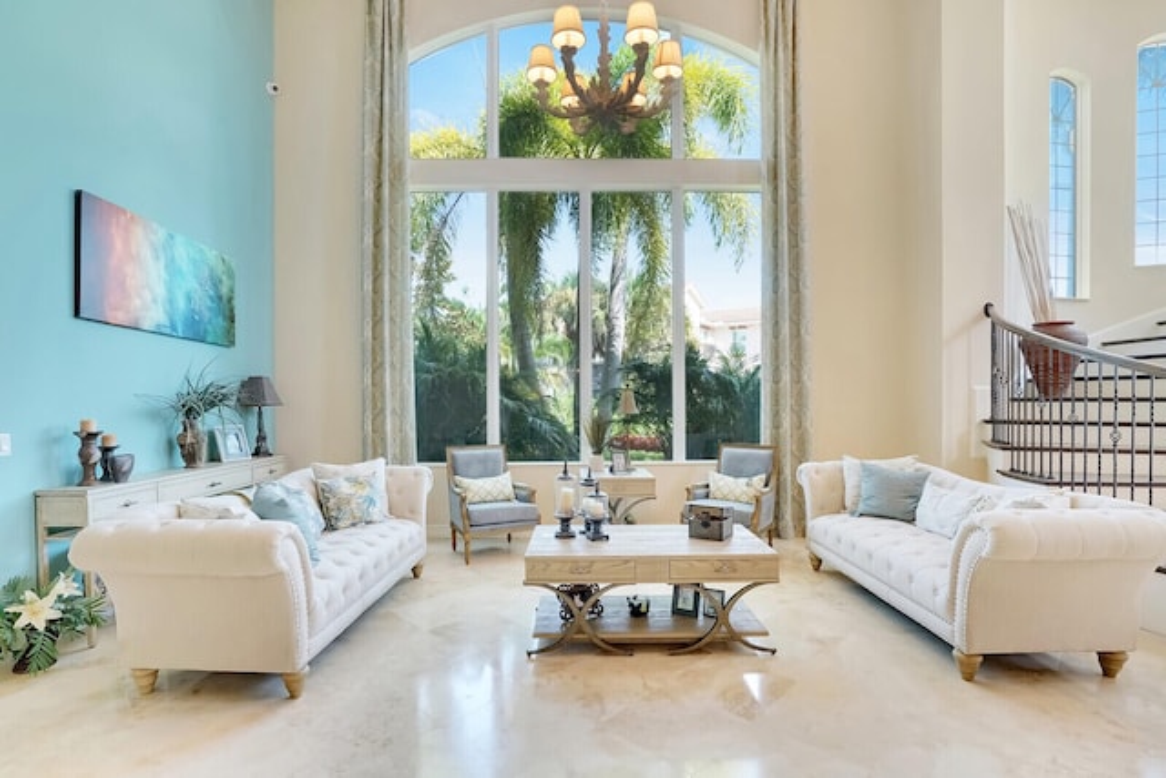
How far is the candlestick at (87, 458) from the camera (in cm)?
371.1
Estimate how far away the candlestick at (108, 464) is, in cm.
385.5
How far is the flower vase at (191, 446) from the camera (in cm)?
469.9
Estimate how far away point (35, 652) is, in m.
3.189
